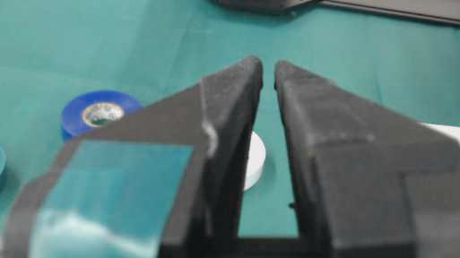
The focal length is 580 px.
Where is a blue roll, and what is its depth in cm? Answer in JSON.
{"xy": [79, 108], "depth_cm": 53.7}
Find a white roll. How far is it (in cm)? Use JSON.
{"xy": [256, 156], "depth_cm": 51.9}
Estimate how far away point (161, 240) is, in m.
0.077
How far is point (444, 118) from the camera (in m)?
0.658
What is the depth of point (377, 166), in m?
0.082
